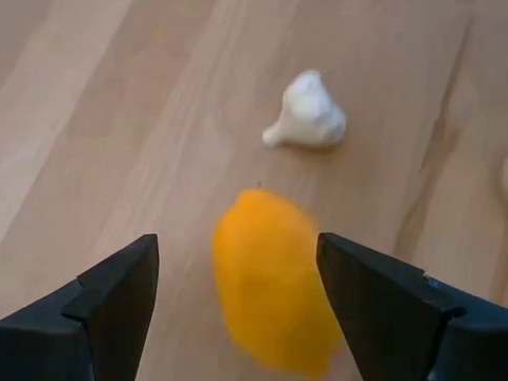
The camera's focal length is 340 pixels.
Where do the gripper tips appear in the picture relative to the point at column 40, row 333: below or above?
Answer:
The gripper tips appear above the point at column 40, row 333 in the picture.
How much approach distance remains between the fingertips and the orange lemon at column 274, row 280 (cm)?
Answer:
Around 2.4 cm forward.
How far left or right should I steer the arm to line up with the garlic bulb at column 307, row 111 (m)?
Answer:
0.037 m to the right.
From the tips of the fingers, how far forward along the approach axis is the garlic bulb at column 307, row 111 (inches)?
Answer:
That'd be 2.5 in.
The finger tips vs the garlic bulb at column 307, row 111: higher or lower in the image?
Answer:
In the image, the finger tips appear lower than the garlic bulb at column 307, row 111.
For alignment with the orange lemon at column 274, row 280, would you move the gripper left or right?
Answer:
Right, that's it.
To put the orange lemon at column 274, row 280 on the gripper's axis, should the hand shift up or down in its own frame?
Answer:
Shift down.
